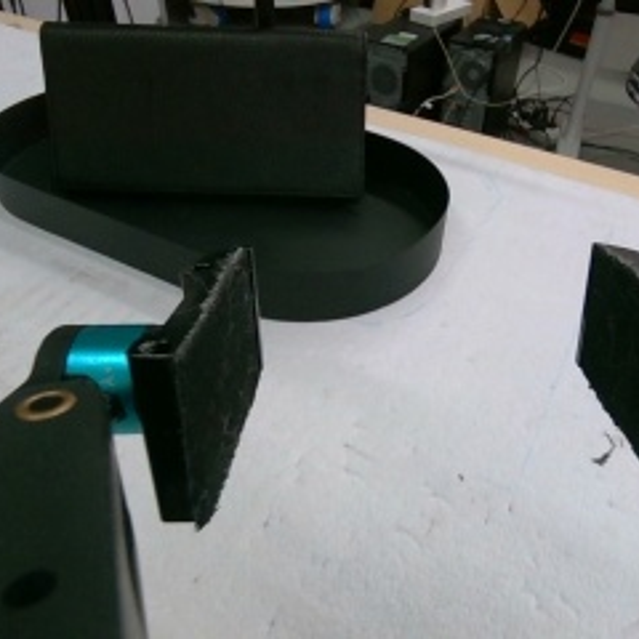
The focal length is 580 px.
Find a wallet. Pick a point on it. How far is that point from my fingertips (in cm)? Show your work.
Where the fingertips would meet: at (420, 363), depth ~ 11.2 cm
Wallet: at (198, 110), depth ~ 33.2 cm
Forward = object depth - fingertip depth = 33.2 - 11.2 = 22.0 cm
Right of the fingertips ~ -11.0 cm
Down from the fingertips ~ -12.9 cm
Distance = sqrt(forward**2 + right**2 + down**2) = sqrt(22.0**2 + (-11.0)**2 + (-12.9)**2) = 27.8 cm
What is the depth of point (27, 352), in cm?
25.4
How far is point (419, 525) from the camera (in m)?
0.202
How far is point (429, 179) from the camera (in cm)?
34.0
